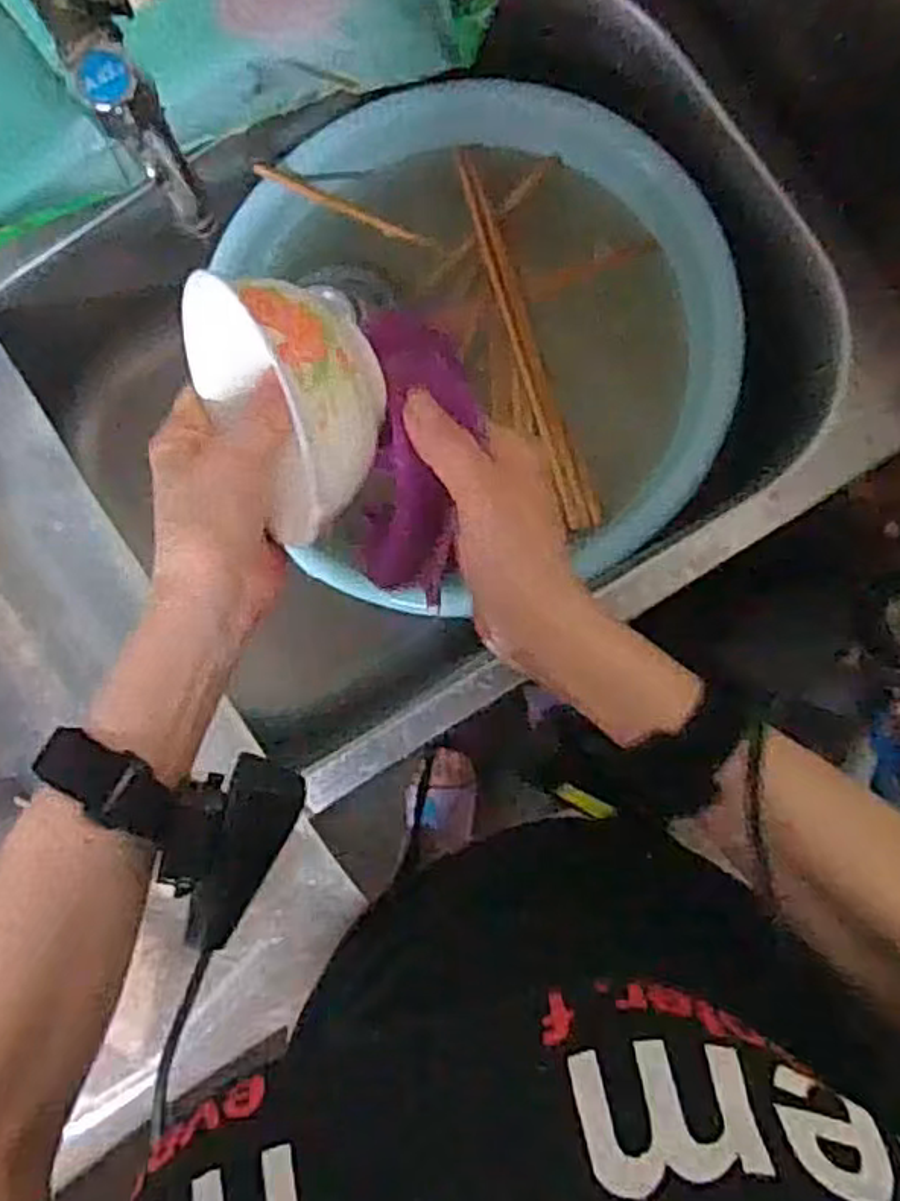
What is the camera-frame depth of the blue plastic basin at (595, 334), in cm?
60.4
